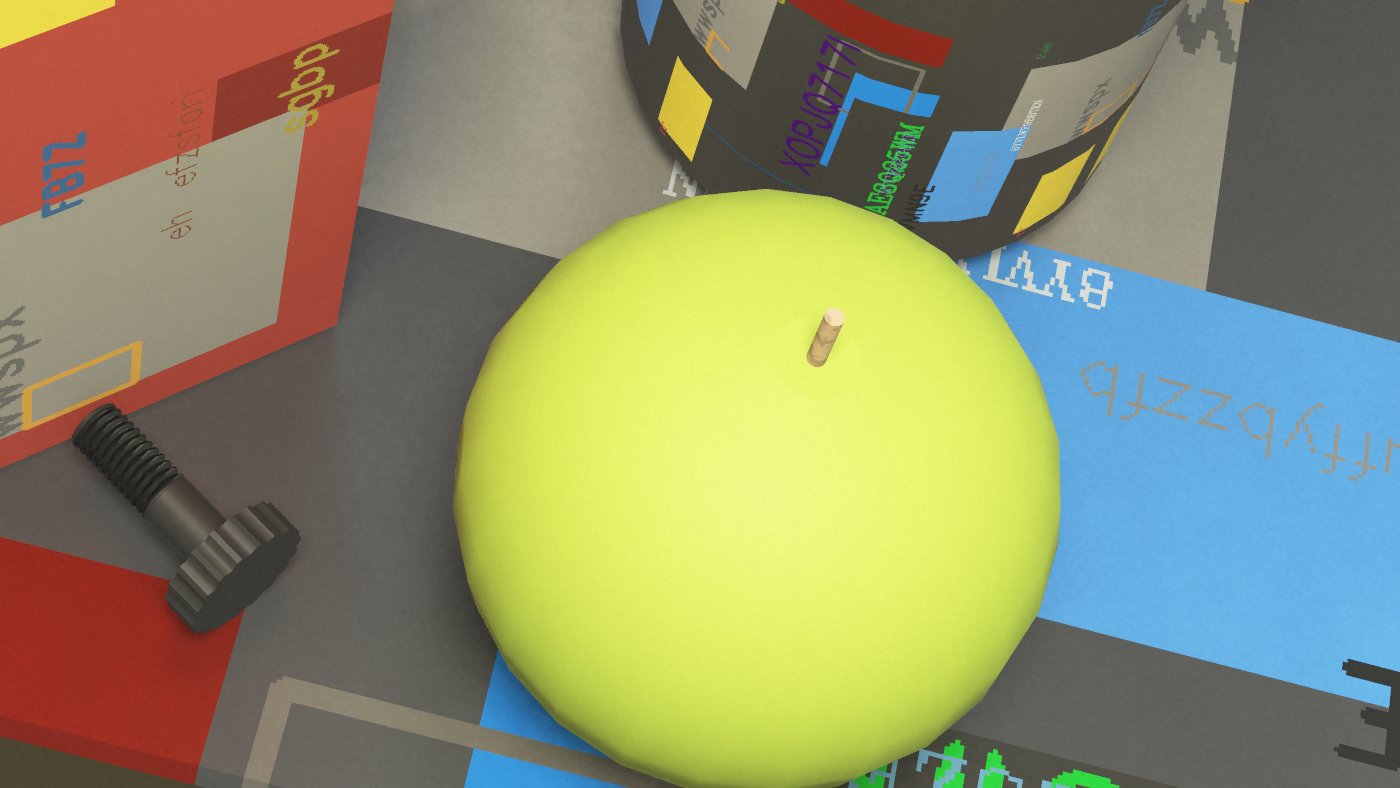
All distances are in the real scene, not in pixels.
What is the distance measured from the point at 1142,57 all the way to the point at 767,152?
0.179 ft

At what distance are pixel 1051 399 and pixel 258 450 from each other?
0.383 ft

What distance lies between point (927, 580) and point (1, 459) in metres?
0.133

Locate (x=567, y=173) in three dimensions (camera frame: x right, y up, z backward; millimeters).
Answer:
(-20, 33, -493)

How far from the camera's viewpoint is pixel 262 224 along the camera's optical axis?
434mm

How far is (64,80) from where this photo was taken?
0.377 metres

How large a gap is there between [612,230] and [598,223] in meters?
0.064

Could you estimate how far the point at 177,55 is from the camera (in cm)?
38.6

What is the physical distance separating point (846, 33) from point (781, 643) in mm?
91

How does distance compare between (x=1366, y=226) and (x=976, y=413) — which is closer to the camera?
(x=976, y=413)

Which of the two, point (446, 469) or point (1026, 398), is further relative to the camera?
point (446, 469)

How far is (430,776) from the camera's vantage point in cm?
44.4

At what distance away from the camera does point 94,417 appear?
0.446 meters

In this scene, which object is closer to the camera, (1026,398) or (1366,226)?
(1026,398)

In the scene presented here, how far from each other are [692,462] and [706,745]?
0.037 meters

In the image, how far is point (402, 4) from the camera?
1.647ft

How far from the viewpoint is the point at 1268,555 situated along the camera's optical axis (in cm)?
48.4

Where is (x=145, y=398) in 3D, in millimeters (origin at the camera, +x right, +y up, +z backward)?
(-77, -1, -459)

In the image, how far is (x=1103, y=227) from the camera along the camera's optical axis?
50.6cm

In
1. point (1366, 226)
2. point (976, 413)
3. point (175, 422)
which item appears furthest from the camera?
point (1366, 226)

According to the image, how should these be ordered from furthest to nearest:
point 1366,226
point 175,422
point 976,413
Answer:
1. point 1366,226
2. point 175,422
3. point 976,413

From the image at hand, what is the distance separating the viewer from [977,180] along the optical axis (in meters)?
0.470

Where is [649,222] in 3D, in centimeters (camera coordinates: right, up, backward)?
(-0.6, 2.2, -42.0)
